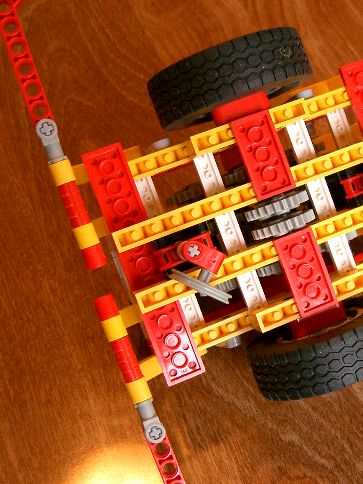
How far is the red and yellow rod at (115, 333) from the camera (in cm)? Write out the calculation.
Opposite edges: (102, 297), (135, 380)
Actual size ≈ 3.3 cm
Size in the image = √((135 − 102)² + (380 − 297)²) = 89 px
Focal length ≈ 780 px
Depth = focal length × actual size / size in the image = 780 × 3.3 / 89 = 28.9 cm
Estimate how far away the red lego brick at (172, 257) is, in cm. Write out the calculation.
Opposite edges: (157, 261), (211, 240)
Actual size ≈ 2.2 cm
Size in the image = √((211 − 157)² + (261 − 240)²) = 58 px
Depth = focal length × actual size / size in the image = 780 × 2.2 / 58 = 29.6 cm
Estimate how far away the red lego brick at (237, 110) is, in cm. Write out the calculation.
Opposite edges: (213, 118), (268, 98)
Actual size ≈ 2.3 cm
Size in the image = √((268 − 213)² + (118 − 98)²) = 59 px
Depth = focal length × actual size / size in the image = 780 × 2.3 / 59 = 30.4 cm
